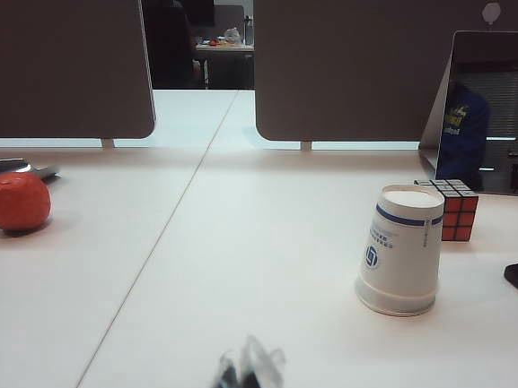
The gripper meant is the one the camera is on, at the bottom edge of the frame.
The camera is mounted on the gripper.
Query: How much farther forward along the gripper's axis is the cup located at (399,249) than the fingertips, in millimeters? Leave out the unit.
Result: 222
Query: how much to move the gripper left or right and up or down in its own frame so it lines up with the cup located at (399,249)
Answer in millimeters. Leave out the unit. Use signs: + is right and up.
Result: (109, -111)
